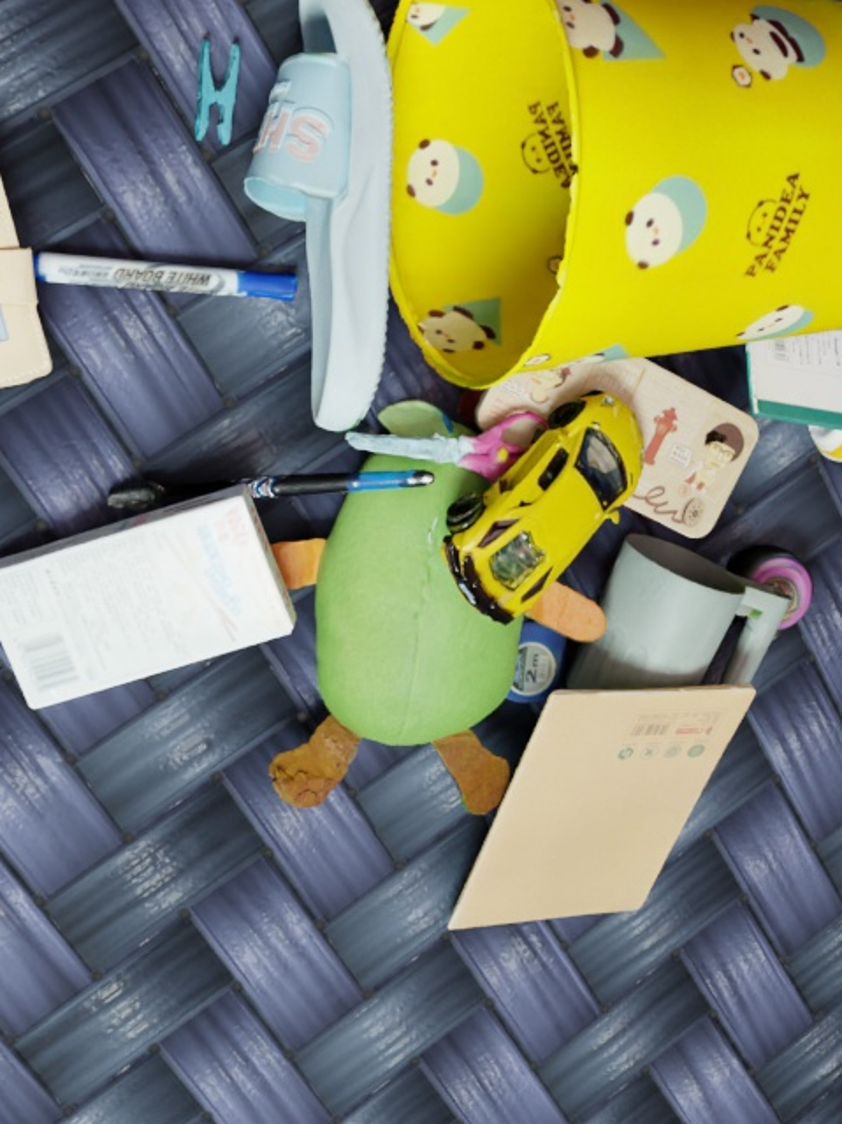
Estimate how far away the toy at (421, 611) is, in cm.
95.8
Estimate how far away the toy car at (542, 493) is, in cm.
91.5
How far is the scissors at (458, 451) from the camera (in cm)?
91.1
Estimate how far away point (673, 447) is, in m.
0.957
